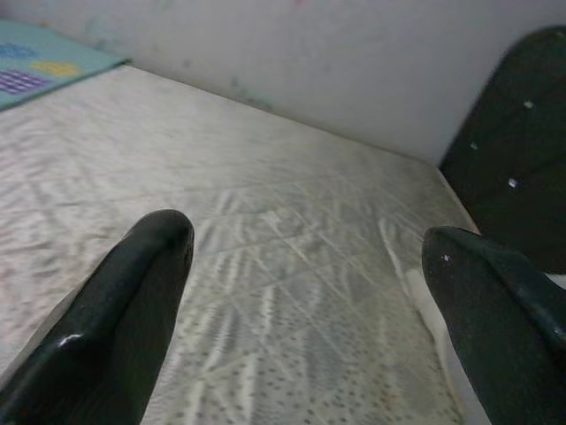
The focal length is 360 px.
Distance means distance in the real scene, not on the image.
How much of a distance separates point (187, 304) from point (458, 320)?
501mm

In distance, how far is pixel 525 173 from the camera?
920 millimetres

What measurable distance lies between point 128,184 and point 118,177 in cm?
2.9

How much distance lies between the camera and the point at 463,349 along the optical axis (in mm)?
82

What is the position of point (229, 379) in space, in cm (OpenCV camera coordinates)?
(-7.3, 21.6, 46.1)

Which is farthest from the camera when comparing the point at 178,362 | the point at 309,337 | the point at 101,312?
the point at 309,337

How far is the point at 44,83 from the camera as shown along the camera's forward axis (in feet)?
3.18

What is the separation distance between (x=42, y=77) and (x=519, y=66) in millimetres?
1379

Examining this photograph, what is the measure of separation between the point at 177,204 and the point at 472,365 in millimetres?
693

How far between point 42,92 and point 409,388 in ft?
3.52

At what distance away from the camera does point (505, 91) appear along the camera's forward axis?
1.10 meters

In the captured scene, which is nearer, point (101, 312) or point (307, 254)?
point (101, 312)

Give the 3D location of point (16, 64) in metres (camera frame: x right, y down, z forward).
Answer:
(-0.758, -0.413, 1.010)

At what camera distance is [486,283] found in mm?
76

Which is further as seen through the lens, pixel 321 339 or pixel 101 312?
pixel 321 339

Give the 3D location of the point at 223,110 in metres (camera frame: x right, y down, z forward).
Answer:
(-0.211, -0.340, 1.210)

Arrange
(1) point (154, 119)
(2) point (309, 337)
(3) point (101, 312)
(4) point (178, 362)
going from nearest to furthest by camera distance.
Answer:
1. (3) point (101, 312)
2. (4) point (178, 362)
3. (2) point (309, 337)
4. (1) point (154, 119)

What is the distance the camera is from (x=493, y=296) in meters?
0.07

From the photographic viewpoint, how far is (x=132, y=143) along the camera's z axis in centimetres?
86.0

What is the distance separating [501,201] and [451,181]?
0.28m

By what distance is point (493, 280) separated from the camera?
7.4cm

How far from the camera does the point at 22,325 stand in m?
0.44
